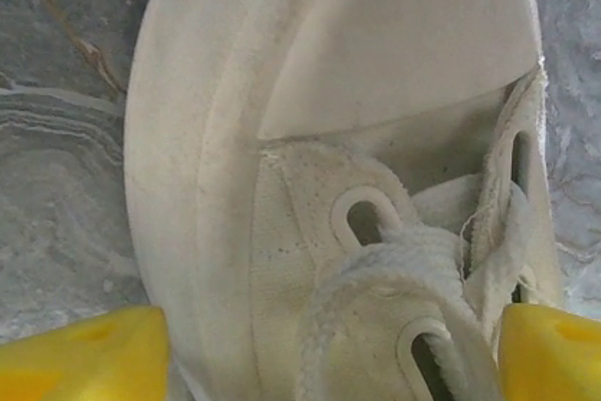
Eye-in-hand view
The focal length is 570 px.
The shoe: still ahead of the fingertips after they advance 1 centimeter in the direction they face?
yep

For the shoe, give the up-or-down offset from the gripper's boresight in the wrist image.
1.9 centimeters up

